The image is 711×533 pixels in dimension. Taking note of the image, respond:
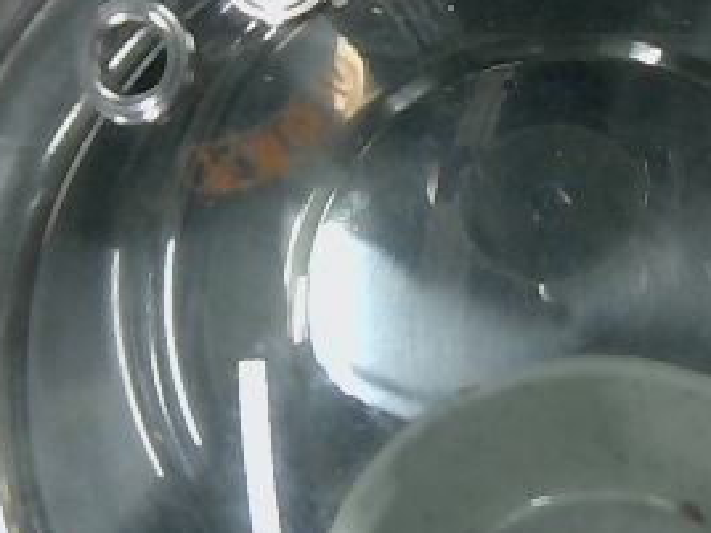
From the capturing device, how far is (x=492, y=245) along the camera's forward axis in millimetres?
247

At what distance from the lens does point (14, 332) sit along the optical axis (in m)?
0.219

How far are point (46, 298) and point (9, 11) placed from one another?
54 millimetres

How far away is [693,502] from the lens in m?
0.152

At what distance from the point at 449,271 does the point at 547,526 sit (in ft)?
0.352

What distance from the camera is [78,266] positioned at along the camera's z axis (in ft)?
0.738

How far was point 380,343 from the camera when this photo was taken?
9.93 inches

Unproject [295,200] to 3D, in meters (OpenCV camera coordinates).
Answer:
(-0.011, -0.013, 0.239)

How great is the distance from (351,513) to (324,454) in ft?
0.330

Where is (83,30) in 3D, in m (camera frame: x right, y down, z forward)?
(-0.042, -0.037, 0.196)

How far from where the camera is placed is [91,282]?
0.750 ft

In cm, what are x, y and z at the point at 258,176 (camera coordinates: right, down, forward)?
(-1.8, -1.7, 23.5)

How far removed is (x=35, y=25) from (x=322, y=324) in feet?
0.279

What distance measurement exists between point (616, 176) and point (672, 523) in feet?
0.355

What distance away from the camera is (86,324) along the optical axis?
0.756 feet

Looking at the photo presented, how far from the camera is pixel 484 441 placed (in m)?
0.158

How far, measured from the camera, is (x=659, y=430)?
0.156 meters
